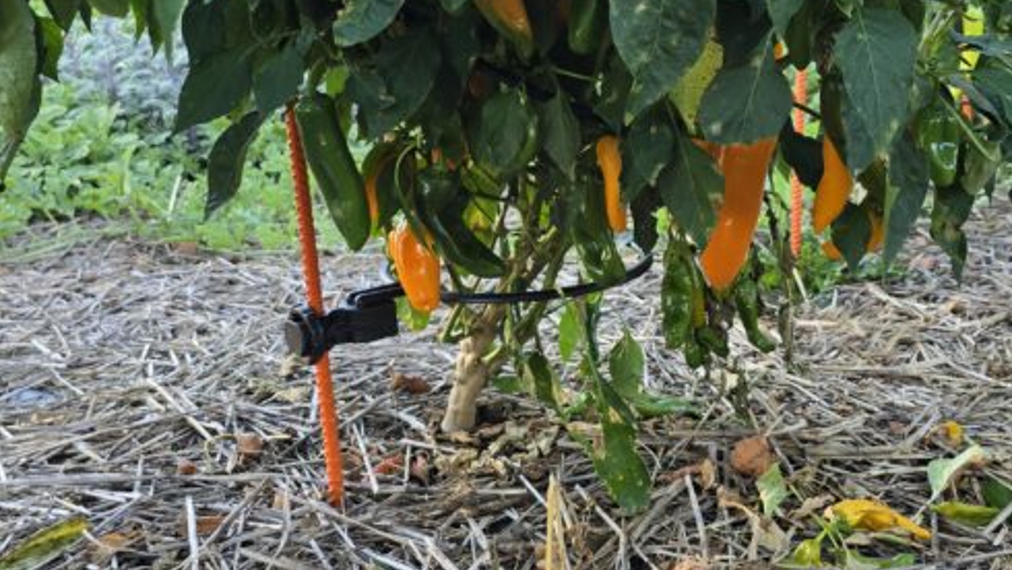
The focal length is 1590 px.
Query: From where this photo was taken, how far away is the orange pepper near 736,211?
A. 109 cm B. 191 cm C. 334 cm D. 586 cm
Result: A
Query: Is the gap between the camera and the green pepper near 333,166 smaller than 250 cm?
A. Yes B. No
Result: A
Query: For this image, determine the depth of the spot at pixel 143,531.
A. 67 cm B. 130 cm
Result: B
Query: depth from camera for the spot at pixel 655,46
A. 55 cm B. 88 cm
Result: B
